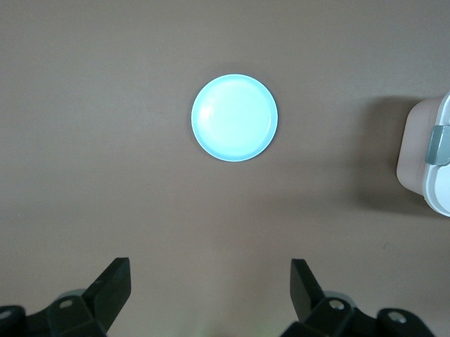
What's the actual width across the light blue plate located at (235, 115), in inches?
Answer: 7 inches
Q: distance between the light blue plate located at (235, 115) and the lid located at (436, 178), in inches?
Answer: 15 inches
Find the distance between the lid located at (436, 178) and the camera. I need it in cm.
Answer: 45 centimetres
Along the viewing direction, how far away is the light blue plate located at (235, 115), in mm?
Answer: 596 millimetres
